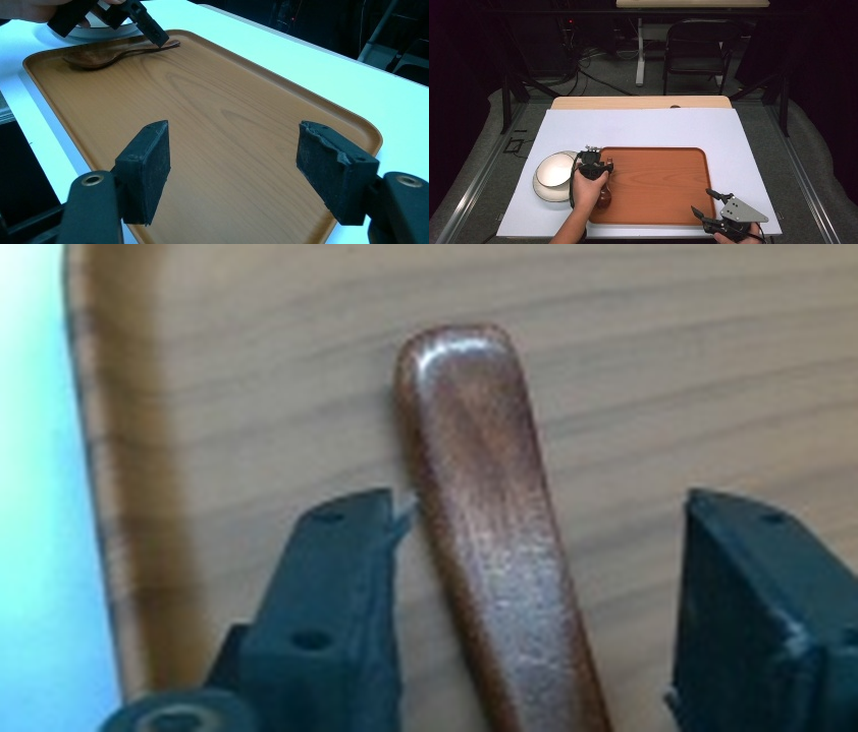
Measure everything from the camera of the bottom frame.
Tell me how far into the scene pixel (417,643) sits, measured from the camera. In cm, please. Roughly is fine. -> Approx. 11 cm
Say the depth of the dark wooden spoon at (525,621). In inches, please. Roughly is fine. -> Approx. 4 in
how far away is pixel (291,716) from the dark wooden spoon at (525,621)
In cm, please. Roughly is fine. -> Approx. 4 cm
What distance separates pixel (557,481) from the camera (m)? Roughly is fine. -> Approx. 0.12 m
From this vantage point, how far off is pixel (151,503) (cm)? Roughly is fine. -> Approx. 11 cm
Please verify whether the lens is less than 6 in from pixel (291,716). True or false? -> True
